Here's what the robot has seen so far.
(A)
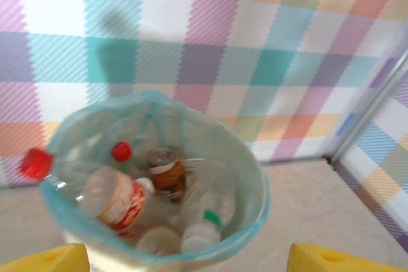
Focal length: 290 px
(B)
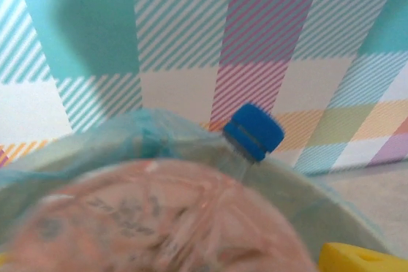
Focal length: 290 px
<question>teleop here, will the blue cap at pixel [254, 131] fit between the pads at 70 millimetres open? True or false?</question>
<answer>True</answer>
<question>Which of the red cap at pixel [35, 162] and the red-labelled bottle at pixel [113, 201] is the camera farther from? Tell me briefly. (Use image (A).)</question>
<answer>Probably the red-labelled bottle.</answer>
